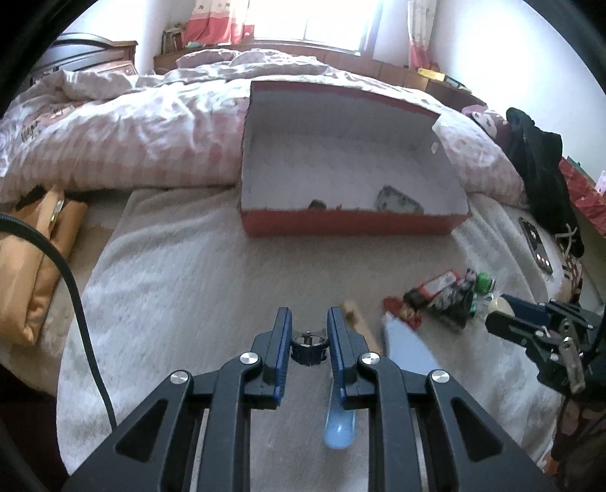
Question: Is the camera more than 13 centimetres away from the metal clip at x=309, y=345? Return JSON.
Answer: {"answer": false}

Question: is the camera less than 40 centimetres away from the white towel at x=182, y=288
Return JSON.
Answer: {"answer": true}

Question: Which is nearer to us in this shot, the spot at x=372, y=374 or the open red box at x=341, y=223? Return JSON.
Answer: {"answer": "spot at x=372, y=374"}

